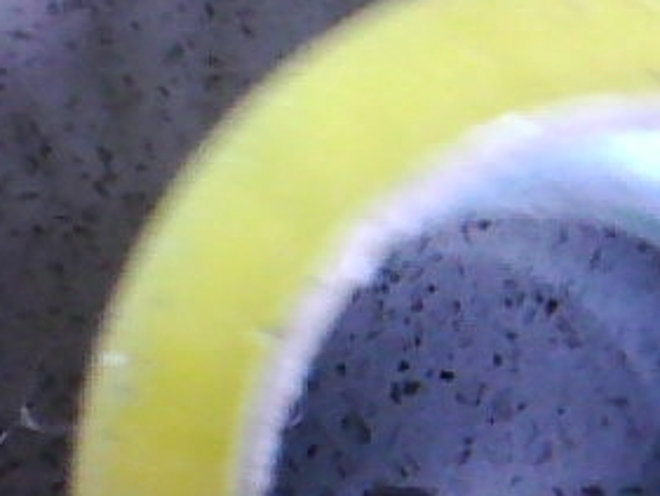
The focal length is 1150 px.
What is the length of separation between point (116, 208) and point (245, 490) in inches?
2.59

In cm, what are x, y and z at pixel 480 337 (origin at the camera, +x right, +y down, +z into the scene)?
(2.1, 1.2, 16.0)

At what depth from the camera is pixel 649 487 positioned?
160mm

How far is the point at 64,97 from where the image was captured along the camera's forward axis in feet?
0.53

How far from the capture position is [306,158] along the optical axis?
0.11m

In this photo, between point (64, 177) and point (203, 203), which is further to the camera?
point (64, 177)

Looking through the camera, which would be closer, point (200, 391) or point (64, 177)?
point (200, 391)

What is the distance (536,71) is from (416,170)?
0.59 inches

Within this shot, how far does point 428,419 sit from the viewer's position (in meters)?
0.16

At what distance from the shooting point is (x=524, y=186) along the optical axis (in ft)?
0.47

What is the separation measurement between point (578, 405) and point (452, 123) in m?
0.06

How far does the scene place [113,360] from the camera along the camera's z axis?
4.14 inches

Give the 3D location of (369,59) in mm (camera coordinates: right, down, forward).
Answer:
(4, -18, 112)

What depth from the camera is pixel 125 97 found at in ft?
0.53

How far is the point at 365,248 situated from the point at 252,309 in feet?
0.04

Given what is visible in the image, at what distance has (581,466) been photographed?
0.522 ft

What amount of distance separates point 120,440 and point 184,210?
0.02 meters

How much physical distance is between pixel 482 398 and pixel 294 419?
0.03 meters

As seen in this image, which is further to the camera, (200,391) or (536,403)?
(536,403)

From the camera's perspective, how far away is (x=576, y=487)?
0.16m

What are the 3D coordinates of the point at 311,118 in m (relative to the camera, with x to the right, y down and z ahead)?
(-0.002, -0.012, 0.110)
